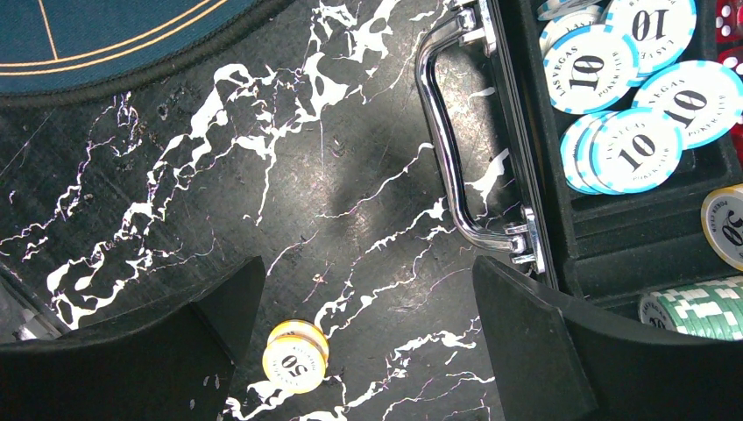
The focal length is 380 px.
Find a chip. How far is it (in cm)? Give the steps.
Pixel: (591, 56)
Edges: (584, 27), (600, 110)
Size in pixels = sqrt((600 - 584)**2 + (110 - 27)**2) = 85 px
True size ~ 3.8 cm
Distance from the camera = focal length * true size / size in pixels = 380 * 3.8 / 85 = 17.0 cm
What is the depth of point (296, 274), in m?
0.232
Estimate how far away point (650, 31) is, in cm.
16.5
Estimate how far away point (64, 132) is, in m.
0.227
